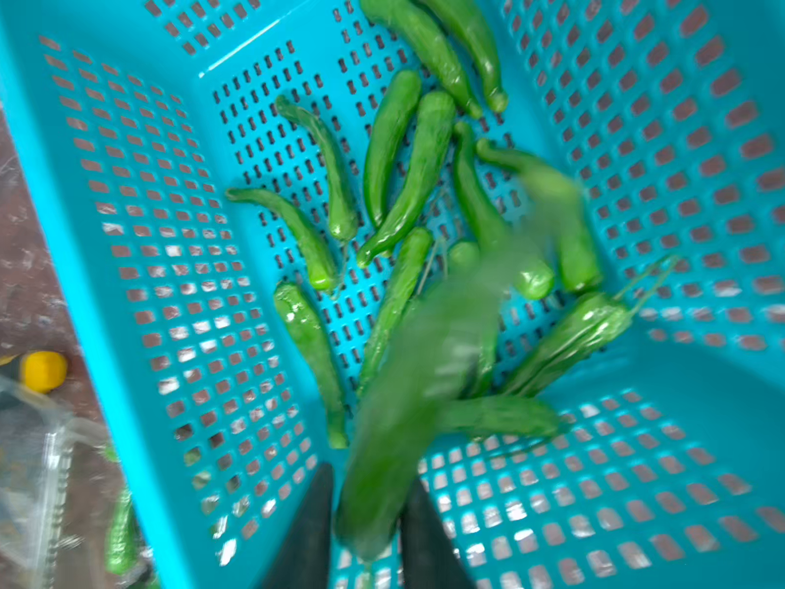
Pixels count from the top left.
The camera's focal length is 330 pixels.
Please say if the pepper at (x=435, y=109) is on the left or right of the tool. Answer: right
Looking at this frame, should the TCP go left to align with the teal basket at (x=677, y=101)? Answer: nope
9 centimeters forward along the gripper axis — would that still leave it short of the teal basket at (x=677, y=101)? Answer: nope
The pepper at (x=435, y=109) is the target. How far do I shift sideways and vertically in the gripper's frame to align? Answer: 0.04 meters to the right, then 0.09 meters up
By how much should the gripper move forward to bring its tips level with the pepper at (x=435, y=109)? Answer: ~0.15 meters
